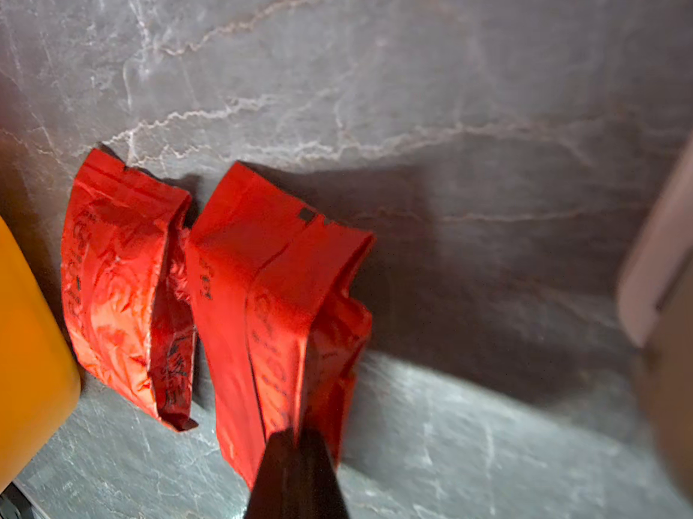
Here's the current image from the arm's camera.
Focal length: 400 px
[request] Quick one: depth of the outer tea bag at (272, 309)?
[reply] In camera coordinates, the outer tea bag at (272, 309) has a depth of 87 millimetres.
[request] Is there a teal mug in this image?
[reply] no
